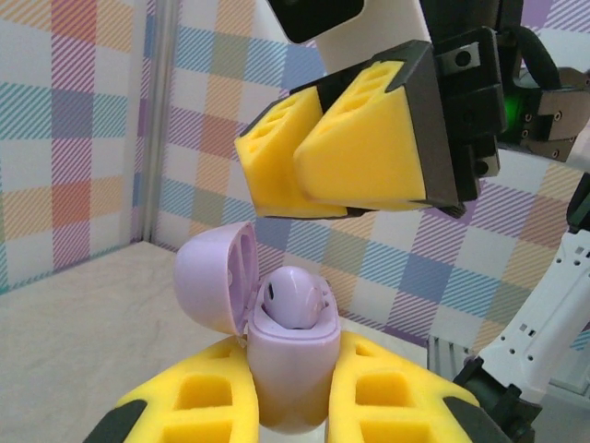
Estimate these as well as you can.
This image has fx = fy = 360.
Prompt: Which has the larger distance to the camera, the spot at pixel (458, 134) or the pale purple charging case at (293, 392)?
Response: The spot at pixel (458, 134)

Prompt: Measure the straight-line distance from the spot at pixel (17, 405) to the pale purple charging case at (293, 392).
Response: 51.3 cm

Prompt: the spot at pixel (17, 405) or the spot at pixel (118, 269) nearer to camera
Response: The spot at pixel (17, 405)

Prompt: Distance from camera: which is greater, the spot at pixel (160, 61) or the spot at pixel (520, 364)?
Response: The spot at pixel (160, 61)

